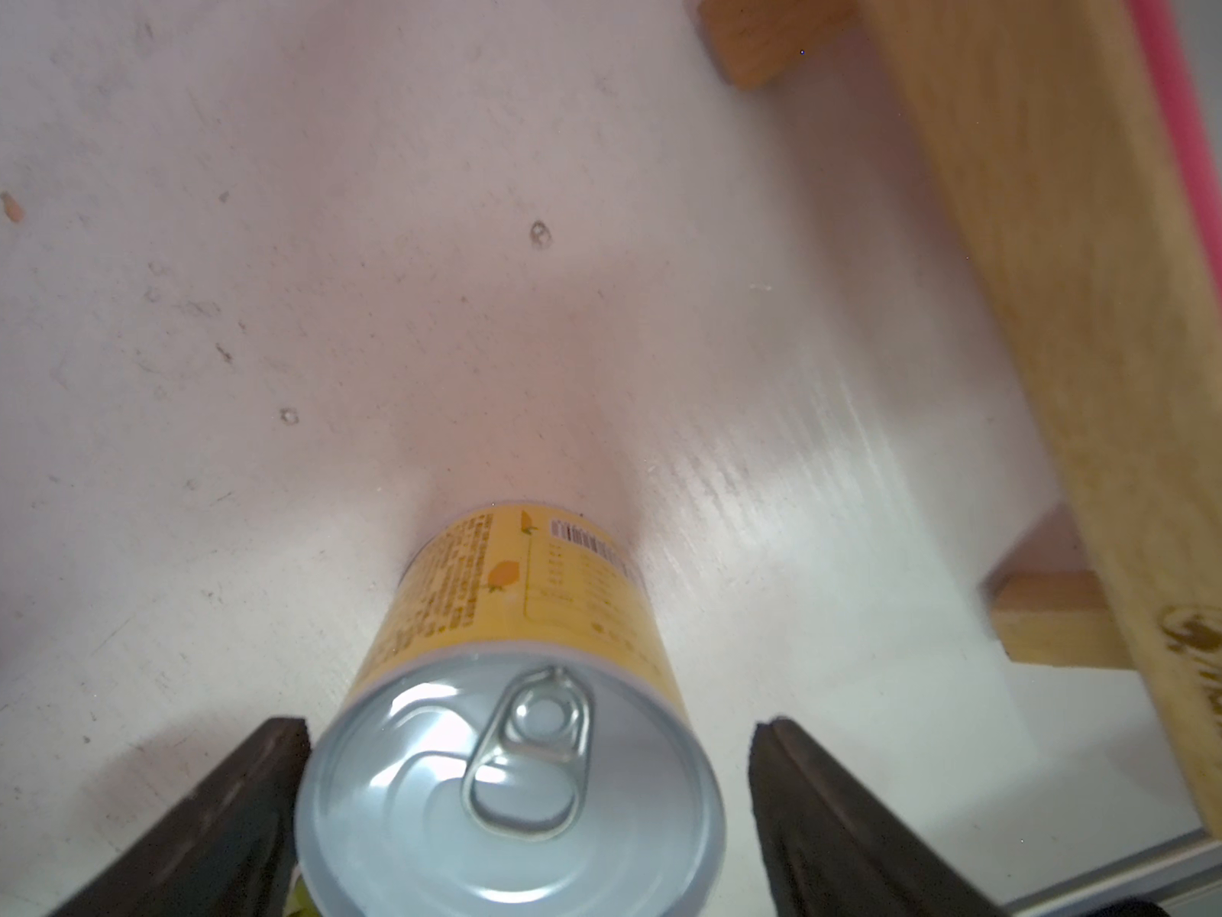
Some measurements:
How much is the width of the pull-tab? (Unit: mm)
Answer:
19 mm
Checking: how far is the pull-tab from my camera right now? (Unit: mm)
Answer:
90 mm
